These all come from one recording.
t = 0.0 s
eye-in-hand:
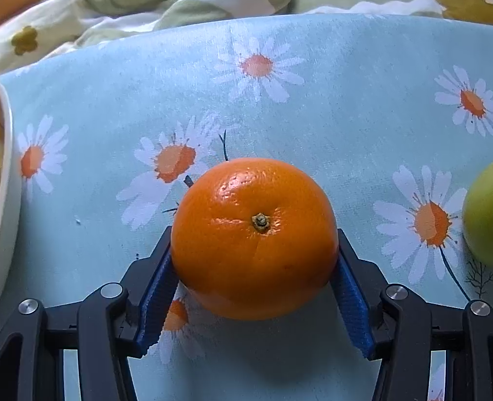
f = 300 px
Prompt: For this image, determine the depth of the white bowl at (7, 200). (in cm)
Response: Approx. 10.7 centimeters

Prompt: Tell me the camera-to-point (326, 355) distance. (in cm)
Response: Approx. 11.3 centimeters

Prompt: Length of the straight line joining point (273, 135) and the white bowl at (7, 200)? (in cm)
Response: Approx. 13.6 centimeters

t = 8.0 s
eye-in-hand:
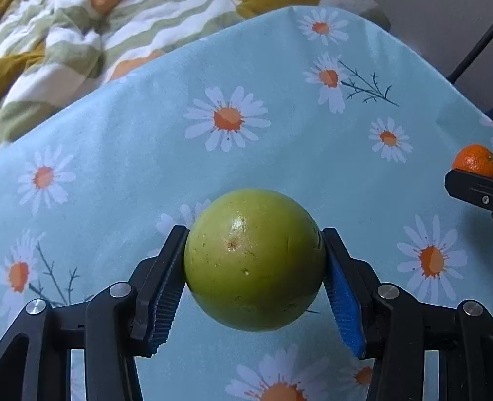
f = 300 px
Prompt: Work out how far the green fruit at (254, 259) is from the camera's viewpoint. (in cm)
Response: Approx. 8.7 centimeters

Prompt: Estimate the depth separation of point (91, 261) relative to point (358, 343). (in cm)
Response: Approx. 10.1 centimeters

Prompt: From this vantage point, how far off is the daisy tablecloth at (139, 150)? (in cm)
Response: Approx. 20.0 centimeters

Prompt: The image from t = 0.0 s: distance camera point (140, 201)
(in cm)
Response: Approx. 14.0 centimeters

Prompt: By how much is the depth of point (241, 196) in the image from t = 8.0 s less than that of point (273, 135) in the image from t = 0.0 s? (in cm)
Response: 4.9 centimeters

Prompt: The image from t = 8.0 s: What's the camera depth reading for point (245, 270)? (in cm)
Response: Approx. 8.7 centimeters

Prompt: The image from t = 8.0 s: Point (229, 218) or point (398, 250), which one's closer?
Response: Point (229, 218)

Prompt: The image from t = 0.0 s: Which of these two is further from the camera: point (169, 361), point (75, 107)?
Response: Point (75, 107)

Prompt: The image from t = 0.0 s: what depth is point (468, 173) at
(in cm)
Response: Approx. 13.6 centimeters

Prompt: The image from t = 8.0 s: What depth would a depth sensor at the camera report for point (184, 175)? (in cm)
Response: Approx. 19.5 centimeters

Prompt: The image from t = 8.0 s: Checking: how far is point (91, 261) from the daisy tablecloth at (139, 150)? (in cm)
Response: Approx. 8.4 centimeters

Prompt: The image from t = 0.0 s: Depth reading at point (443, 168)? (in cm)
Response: Approx. 13.8 centimeters

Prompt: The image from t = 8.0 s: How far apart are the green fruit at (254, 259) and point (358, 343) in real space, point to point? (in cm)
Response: Approx. 3.8 centimeters

